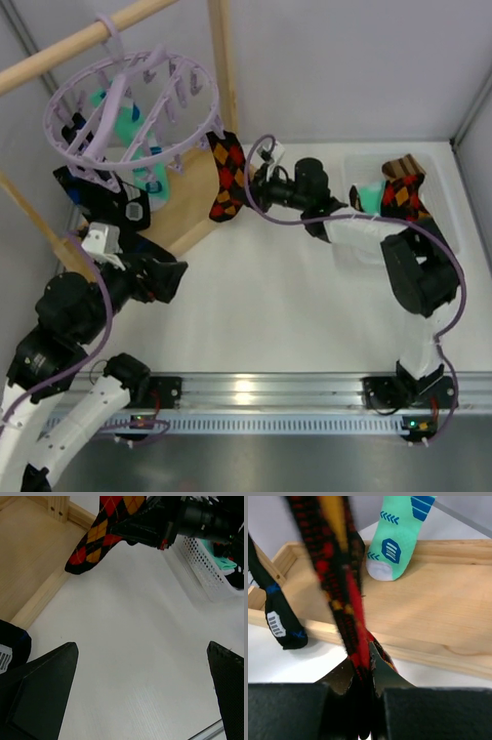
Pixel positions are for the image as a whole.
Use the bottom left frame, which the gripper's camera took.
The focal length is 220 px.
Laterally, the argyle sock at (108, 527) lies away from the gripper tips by 54 mm to the left.
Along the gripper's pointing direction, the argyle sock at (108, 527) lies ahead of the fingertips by 272 mm.
